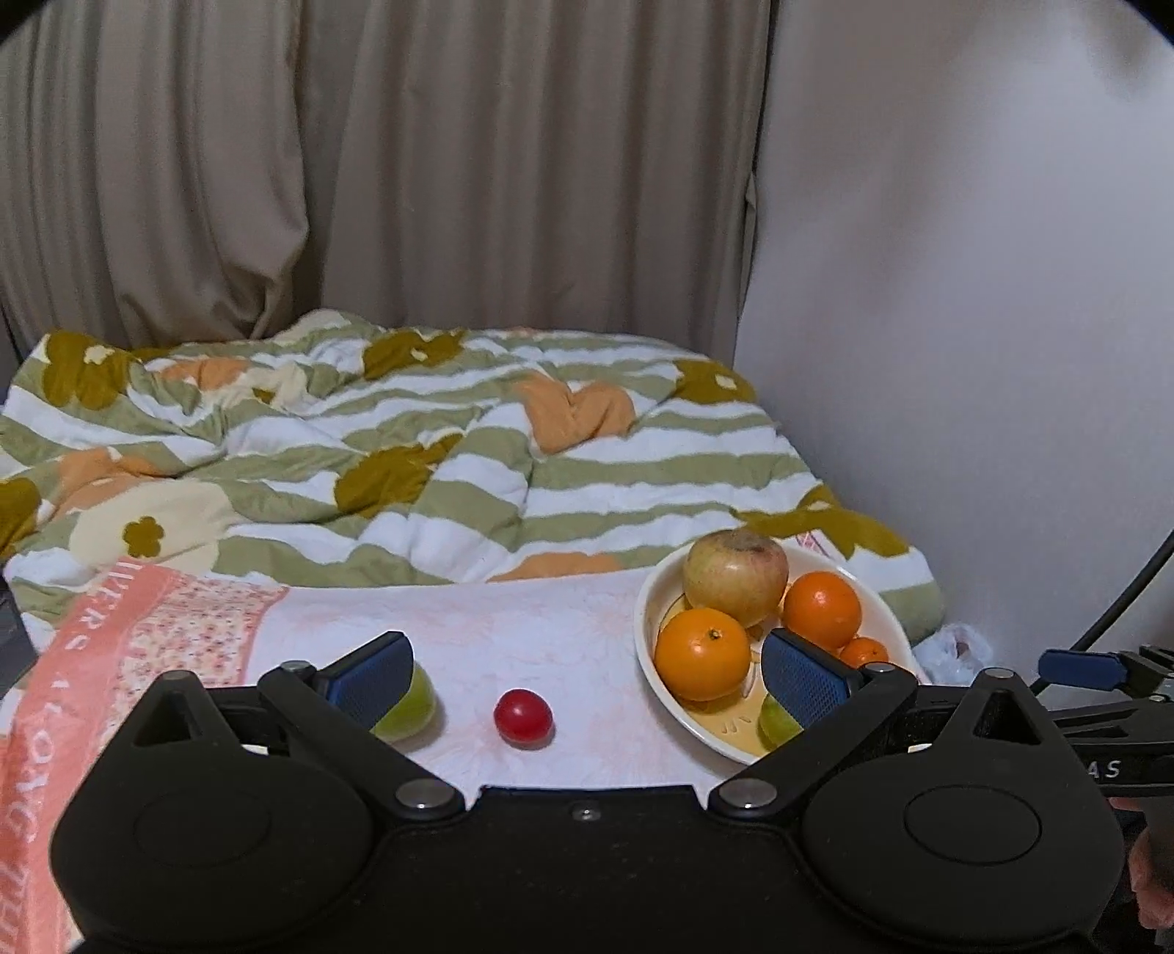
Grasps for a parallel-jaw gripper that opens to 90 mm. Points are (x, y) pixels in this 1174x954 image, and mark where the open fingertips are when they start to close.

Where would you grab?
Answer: [[476, 722], [571, 727]]

